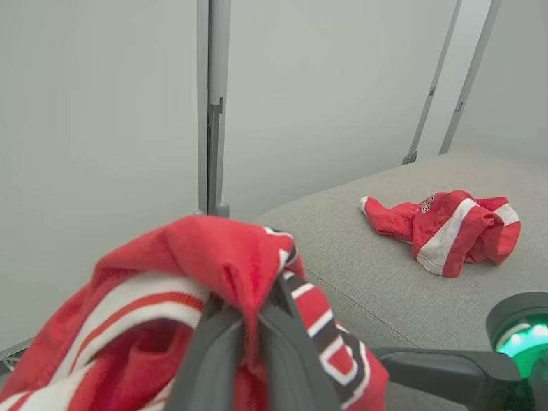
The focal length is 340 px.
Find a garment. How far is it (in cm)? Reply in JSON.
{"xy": [458, 229], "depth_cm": 44.0}
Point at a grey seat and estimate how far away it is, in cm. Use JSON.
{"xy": [400, 305], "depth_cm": 43.3}
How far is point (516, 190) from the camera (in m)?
0.782
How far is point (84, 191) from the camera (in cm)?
62.5
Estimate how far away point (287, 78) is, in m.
0.832
